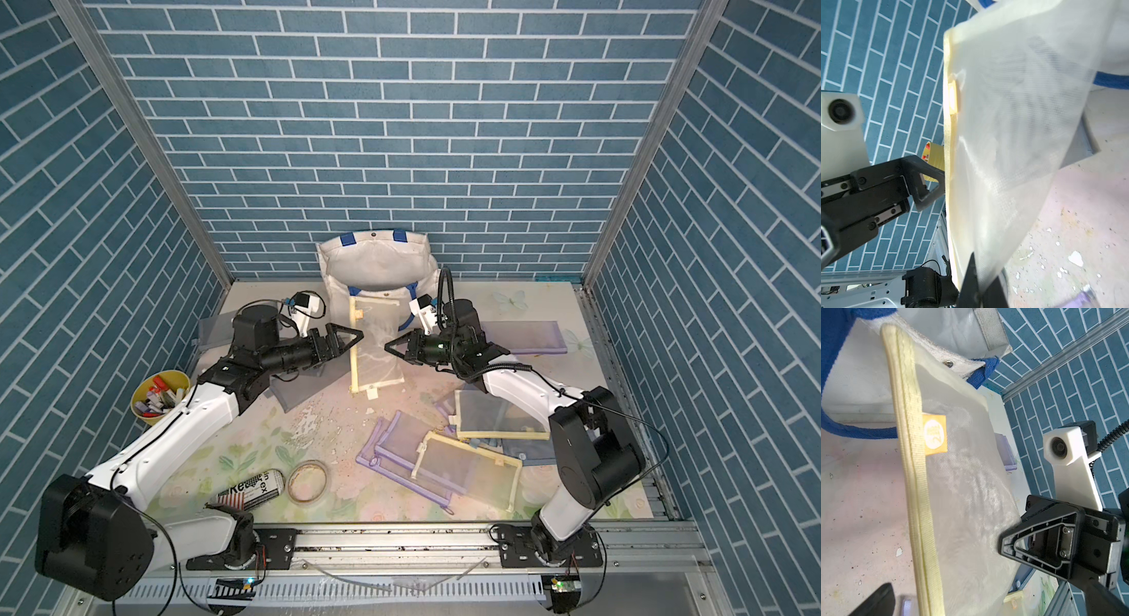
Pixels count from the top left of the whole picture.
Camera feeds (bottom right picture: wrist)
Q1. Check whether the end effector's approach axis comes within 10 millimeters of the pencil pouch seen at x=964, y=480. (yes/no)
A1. no

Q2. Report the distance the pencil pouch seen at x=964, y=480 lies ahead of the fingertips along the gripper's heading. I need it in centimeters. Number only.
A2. 6.2

